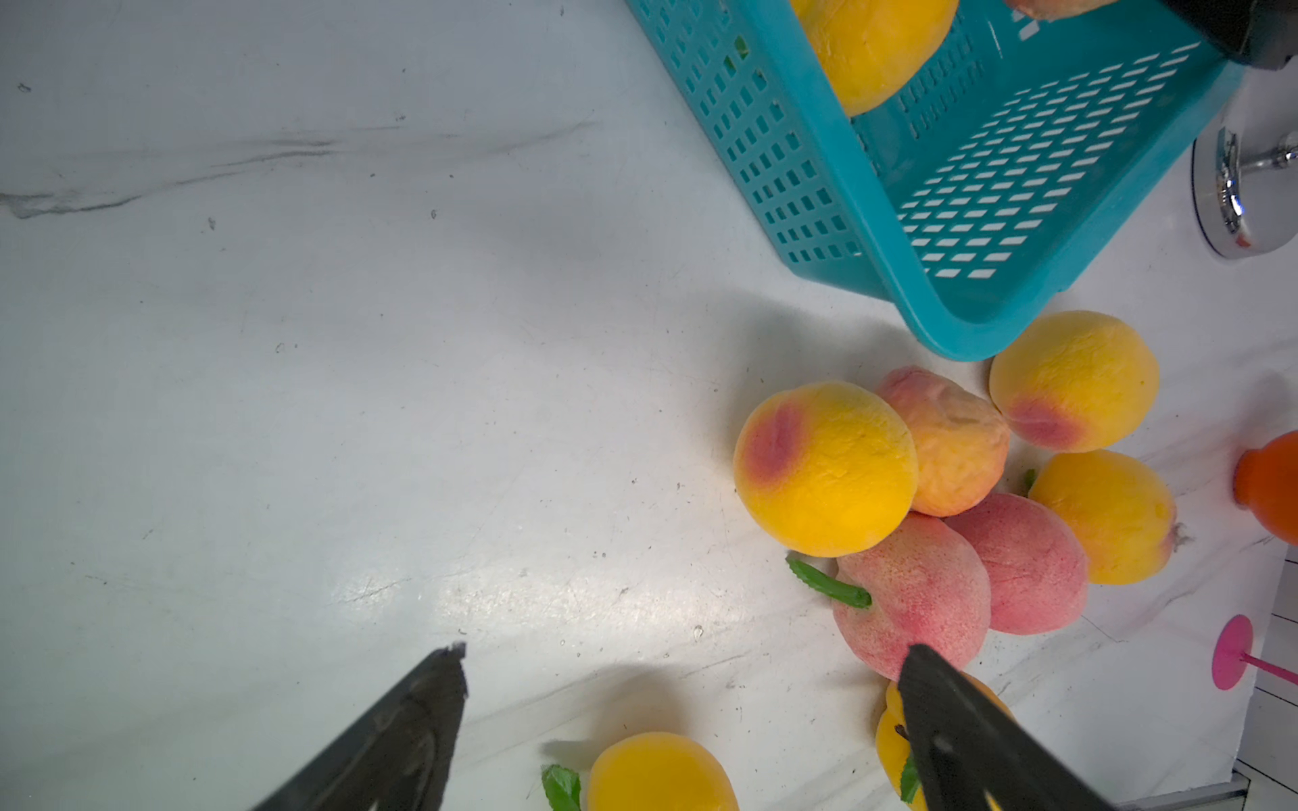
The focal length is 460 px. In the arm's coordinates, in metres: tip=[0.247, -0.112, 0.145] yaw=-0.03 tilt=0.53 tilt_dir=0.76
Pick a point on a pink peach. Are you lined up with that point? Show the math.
Pink peach: at (921, 576)
Going straight down, the gripper lands at: (566, 493)
Offset right in the image ≈ 0.154 m
Offset up in the image ≈ -0.037 m
Image right, in the arm's axes = (cos(yaw), sin(yaw)) = (cos(-0.03), sin(-0.03)) = (1.000, -0.030)
Image up, in the arm's axes = (-sin(yaw), cos(yaw)) = (0.030, 1.000)
Move = offset right × image right + offset up × image up = 0.154 × (1.000, -0.030) + (-0.037) × (0.030, 1.000) = (0.153, -0.042) m
Goal = tip + move = (0.247, -0.112) + (0.153, -0.042) = (0.400, -0.154) m
Distance to move = √(0.153² + (-0.042)²) = 0.159 m
Lined up (within 0.02 m)? 0.159 ≥ 0.02, so no
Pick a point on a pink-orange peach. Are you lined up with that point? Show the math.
Pink-orange peach: at (957, 426)
Going straight down, the gripper lands at: (566, 493)
Offset right in the image ≈ 0.173 m
Offset up in the image ≈ 0.028 m
Image right, in the arm's axes = (cos(yaw), sin(yaw)) = (cos(-0.03), sin(-0.03)) = (1.000, -0.030)
Image up, in the arm's axes = (-sin(yaw), cos(yaw)) = (0.030, 1.000)
Move = offset right × image right + offset up × image up = 0.173 × (1.000, -0.030) + 0.028 × (0.030, 1.000) = (0.174, 0.023) m
Goal = tip + move = (0.247, -0.112) + (0.174, 0.023) = (0.421, -0.089) m
Distance to move = √(0.174² + 0.023²) = 0.176 m
Lined up (within 0.02 m)? 0.176 ≥ 0.02, so no
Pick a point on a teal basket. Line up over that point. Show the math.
Teal basket: at (948, 204)
Going straight down, the gripper lands at: (566, 493)
Offset right in the image ≈ 0.182 m
Offset up in the image ≈ 0.131 m
Image right, in the arm's axes = (cos(yaw), sin(yaw)) = (cos(-0.03), sin(-0.03)) = (1.000, -0.030)
Image up, in the arm's axes = (-sin(yaw), cos(yaw)) = (0.030, 1.000)
Move = offset right × image right + offset up × image up = 0.182 × (1.000, -0.030) + 0.131 × (0.030, 1.000) = (0.186, 0.126) m
Goal = tip + move = (0.247, -0.112) + (0.186, 0.126) = (0.433, 0.014) m
Distance to move = √(0.186² + 0.126²) = 0.225 m
Lined up before the move (within 0.02 m)? 0.225 ≥ 0.02, so no
